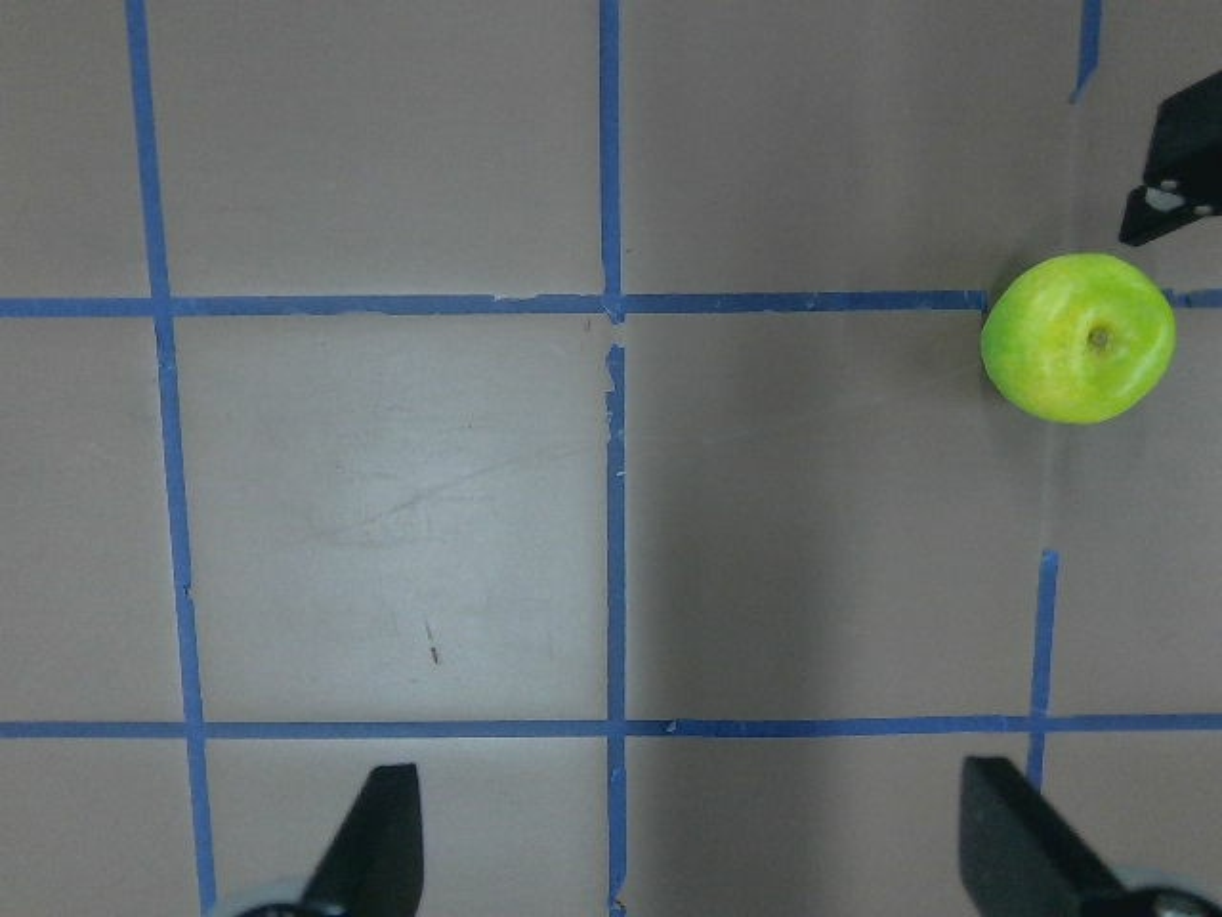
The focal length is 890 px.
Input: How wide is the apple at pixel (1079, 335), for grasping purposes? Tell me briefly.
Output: About 7.7 centimetres.
